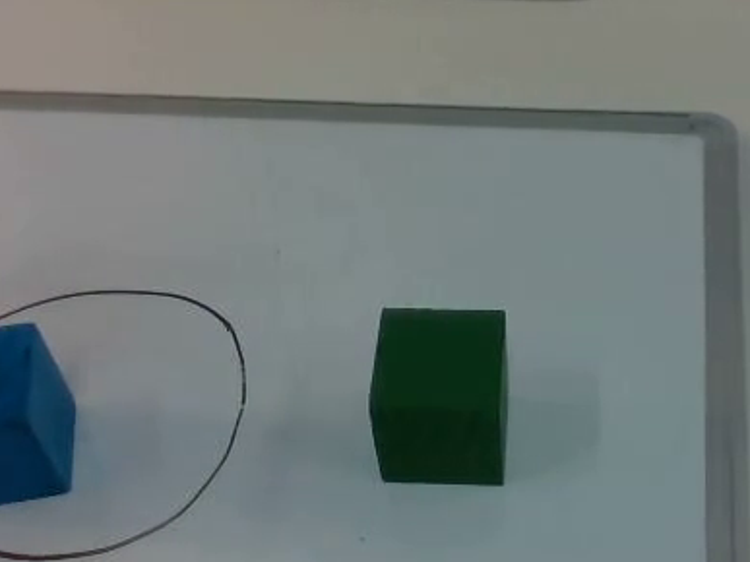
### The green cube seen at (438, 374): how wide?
5 centimetres

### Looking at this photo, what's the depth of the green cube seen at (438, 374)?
44 centimetres

